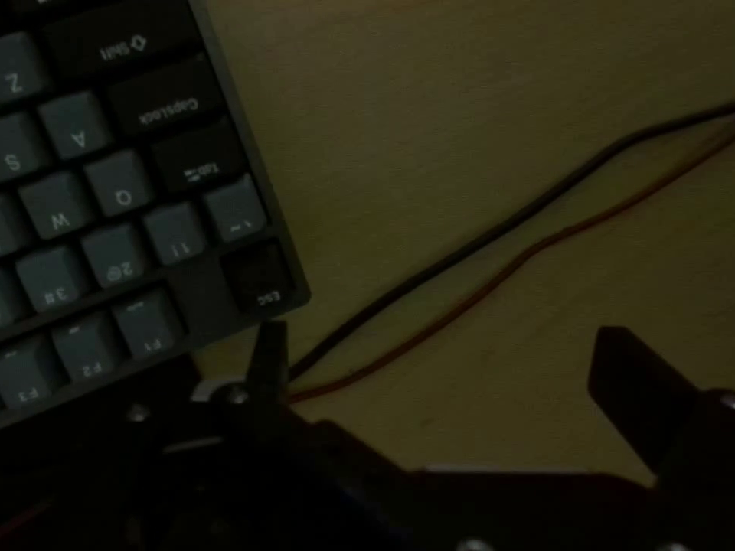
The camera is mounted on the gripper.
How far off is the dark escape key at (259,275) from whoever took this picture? 19 cm.
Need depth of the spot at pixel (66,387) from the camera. 17 cm.
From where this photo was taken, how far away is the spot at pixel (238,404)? 11 cm.
